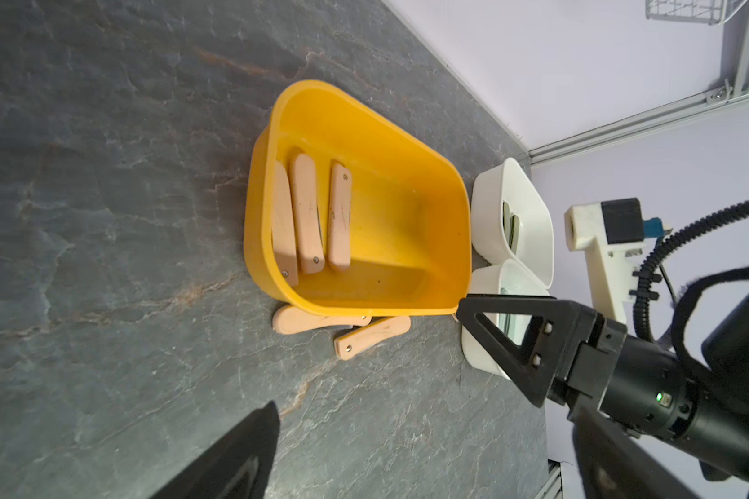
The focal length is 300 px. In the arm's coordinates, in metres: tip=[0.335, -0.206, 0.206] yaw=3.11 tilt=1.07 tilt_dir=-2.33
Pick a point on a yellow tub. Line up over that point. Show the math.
Yellow tub: pixel (408, 274)
Going straight down, the gripper lands at: (206, 376)
Error right in the image ≈ 0.200 m
Error up in the image ≈ 0.095 m
Image right, in the arm's axes = (cos(yaw), sin(yaw)) = (cos(3.11), sin(3.11)) = (-1.000, 0.032)
Image up, in the arm's axes = (-sin(yaw), cos(yaw)) = (-0.032, -1.000)
Move = error right · image right + error up · image up = 0.200 · (-1.000, 0.032) + 0.095 · (-0.032, -1.000) = (-0.203, -0.089) m
New position = tip + move = (0.335, -0.206) + (-0.203, -0.089) = (0.132, -0.295) m
Distance to move = √((-0.203)² + (-0.089)²) = 0.222 m
Lined up before the move (within 0.02 m)? 0.222 ≥ 0.02, so no
